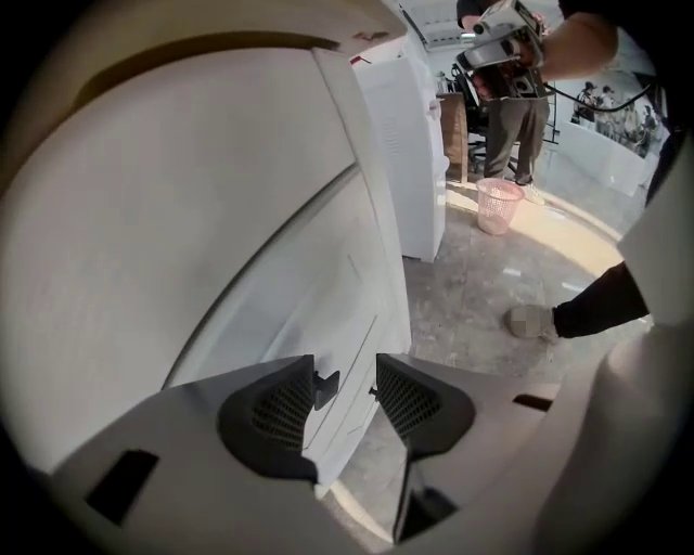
the spot at x=428, y=159 z distance from camera:
43.9 centimetres.
farther from camera (the spot at x=419, y=252 vs the spot at x=453, y=298):
The spot at x=419, y=252.
camera depth of the spot at x=441, y=266:
76.1 centimetres.
the spot at x=442, y=168 depth value:
57.2 centimetres.
camera range to the spot at x=418, y=159:
45.7 centimetres.
the spot at x=447, y=332 depth from viewpoint:
57.6 centimetres.
3D dist the spot at x=428, y=159 to the spot at x=441, y=266:
51.3 centimetres.
